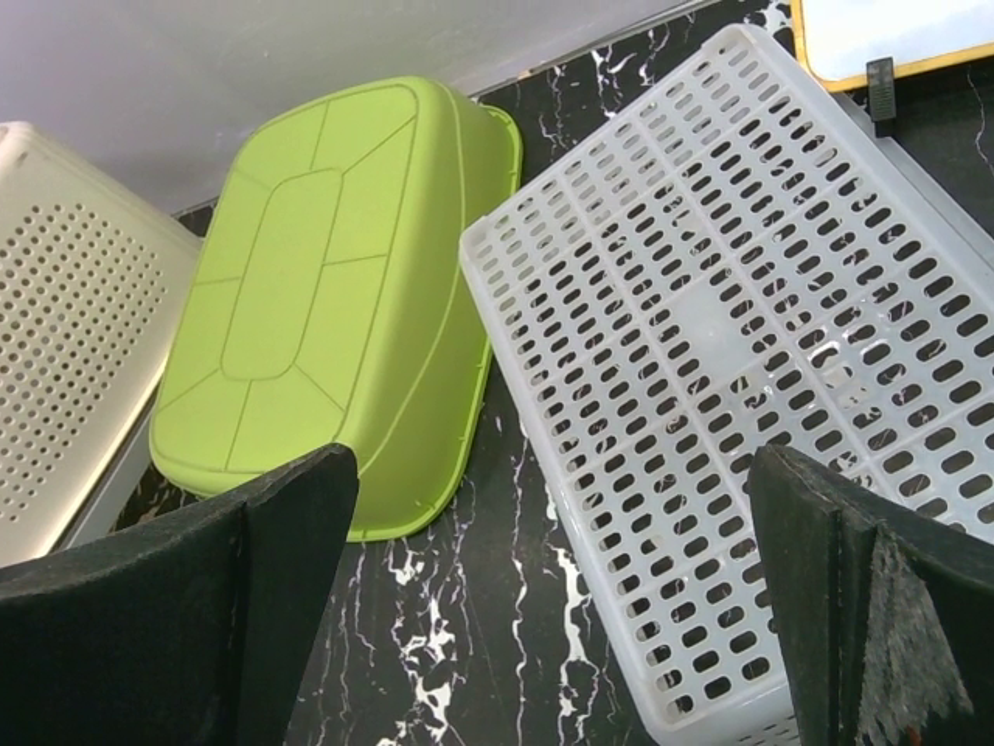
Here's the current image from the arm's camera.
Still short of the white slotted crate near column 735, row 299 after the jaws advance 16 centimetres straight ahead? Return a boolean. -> False
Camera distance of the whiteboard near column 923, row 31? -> 34.8 centimetres
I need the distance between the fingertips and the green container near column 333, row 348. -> 32.2 centimetres
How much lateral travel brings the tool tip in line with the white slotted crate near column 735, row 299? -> Right by 7.2 centimetres
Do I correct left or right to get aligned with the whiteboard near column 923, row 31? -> Right
